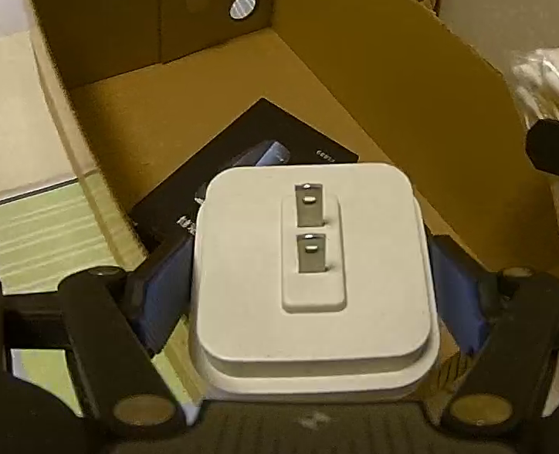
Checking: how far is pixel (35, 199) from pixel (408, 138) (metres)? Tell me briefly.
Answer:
The distance from pixel (35, 199) to pixel (408, 138) is 0.263 metres.
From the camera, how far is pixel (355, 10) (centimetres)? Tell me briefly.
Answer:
Pixel (355, 10) is at a depth of 38.2 centimetres.
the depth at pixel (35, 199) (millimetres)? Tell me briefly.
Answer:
The distance between the lens and pixel (35, 199) is 373 millimetres.
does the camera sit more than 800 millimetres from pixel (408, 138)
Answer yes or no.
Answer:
no
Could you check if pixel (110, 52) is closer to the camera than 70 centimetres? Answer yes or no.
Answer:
yes
